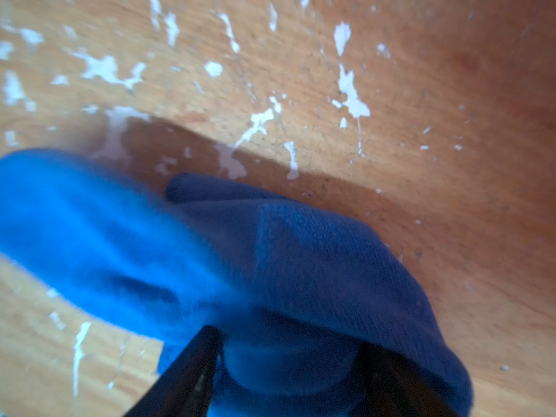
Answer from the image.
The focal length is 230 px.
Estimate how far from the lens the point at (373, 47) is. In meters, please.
Estimated at 0.085 m.

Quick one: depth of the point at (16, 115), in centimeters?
11.4 cm, roughly.

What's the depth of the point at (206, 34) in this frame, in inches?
3.7 in or so.

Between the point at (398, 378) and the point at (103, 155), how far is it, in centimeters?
Close to 14.1 cm.

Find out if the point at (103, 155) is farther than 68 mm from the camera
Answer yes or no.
yes

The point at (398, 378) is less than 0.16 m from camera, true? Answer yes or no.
yes

